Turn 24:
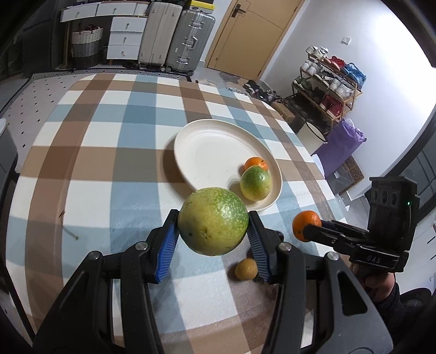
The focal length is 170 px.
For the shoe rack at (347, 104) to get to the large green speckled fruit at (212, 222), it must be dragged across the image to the left.
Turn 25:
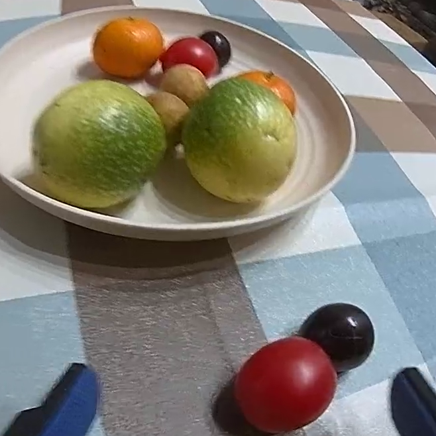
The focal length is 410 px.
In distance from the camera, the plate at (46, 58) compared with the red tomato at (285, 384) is farther.
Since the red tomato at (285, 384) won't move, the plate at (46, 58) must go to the right in the image to meet it.
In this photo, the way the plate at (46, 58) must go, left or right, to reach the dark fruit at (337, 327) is right.
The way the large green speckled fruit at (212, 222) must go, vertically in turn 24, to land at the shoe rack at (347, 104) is up.
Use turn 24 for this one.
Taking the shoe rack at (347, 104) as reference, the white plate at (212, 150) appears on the left side in the photo.
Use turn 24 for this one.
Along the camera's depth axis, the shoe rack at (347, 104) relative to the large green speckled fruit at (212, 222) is farther.
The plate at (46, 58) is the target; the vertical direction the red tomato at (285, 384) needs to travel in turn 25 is up.
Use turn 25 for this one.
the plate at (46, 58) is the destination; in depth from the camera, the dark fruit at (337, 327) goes farther
